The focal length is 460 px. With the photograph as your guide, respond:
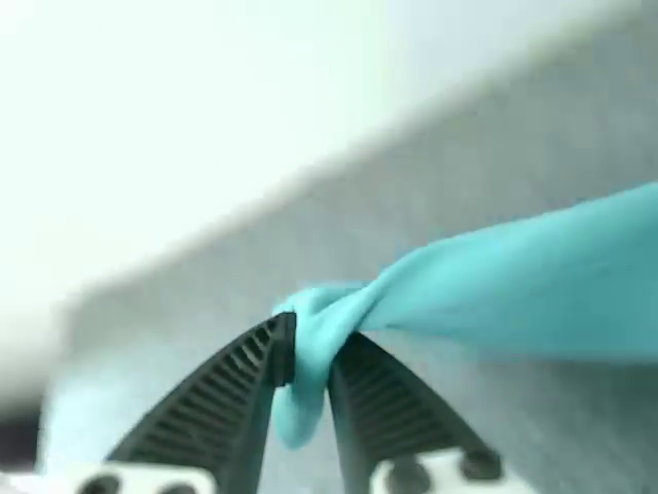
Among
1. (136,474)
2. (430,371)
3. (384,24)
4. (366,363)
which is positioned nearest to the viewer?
(136,474)

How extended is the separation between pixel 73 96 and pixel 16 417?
553 millimetres

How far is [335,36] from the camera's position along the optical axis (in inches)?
16.55

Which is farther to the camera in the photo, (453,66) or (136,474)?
(453,66)

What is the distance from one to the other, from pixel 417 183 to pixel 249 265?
0.194 metres

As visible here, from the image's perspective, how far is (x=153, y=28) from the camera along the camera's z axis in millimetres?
375

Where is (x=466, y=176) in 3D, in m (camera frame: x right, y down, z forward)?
(0.126, -0.065, 0.422)

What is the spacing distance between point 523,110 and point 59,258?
0.528 meters

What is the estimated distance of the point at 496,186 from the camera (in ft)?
1.325

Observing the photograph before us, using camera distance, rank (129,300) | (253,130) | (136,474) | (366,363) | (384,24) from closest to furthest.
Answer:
(136,474) → (366,363) → (384,24) → (253,130) → (129,300)

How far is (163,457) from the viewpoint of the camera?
8.1 cm

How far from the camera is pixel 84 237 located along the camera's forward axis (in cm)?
53.2

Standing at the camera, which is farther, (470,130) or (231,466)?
(470,130)

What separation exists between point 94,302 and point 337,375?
1.827 feet

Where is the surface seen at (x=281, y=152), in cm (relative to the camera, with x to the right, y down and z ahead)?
(-5.0, -10.4, 50.6)

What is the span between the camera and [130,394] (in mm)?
488

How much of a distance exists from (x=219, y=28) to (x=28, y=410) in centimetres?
64.7

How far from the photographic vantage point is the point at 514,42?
0.451 meters

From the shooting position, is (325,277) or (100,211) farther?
(100,211)

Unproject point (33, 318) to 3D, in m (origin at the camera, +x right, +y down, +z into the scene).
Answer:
(-0.386, 0.093, 0.612)

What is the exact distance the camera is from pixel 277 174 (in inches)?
20.63

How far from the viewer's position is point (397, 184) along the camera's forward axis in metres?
0.452

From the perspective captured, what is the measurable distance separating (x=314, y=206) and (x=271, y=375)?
38.4 cm
